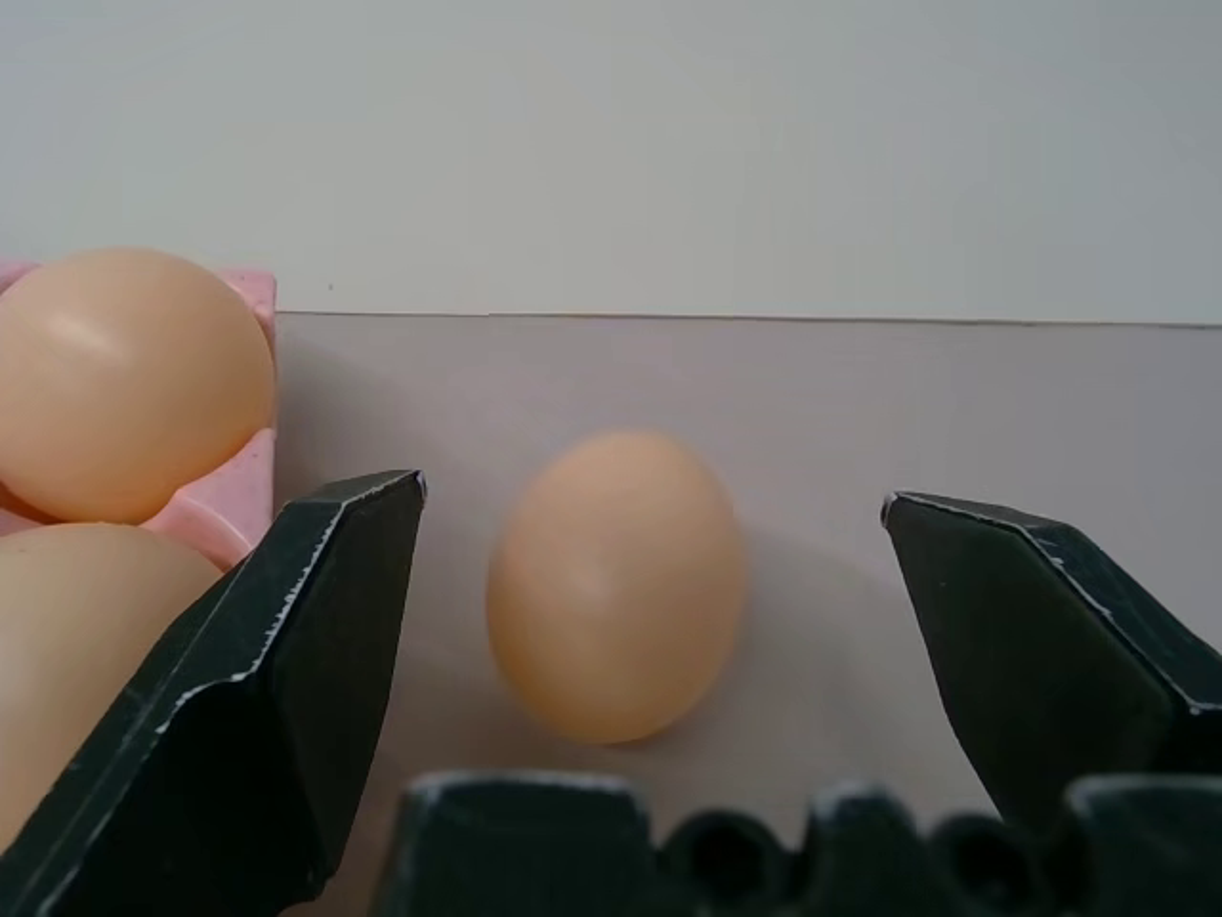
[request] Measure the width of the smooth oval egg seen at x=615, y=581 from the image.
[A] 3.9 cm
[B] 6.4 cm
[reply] A
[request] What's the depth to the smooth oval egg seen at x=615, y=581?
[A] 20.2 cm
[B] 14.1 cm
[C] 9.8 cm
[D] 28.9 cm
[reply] C
